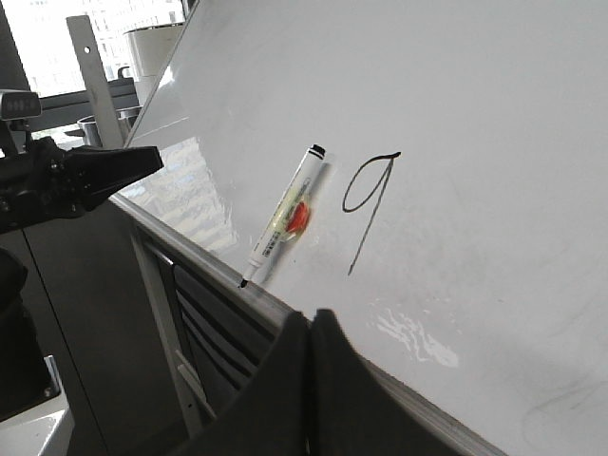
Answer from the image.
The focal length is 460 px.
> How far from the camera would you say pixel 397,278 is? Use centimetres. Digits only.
31.5
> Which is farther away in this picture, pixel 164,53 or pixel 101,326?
pixel 101,326
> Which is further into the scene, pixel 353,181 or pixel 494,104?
pixel 353,181
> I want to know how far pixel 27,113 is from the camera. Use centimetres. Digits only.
41.3
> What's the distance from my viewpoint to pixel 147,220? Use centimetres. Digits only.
66.0
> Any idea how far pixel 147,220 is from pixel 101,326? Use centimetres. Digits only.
64.5
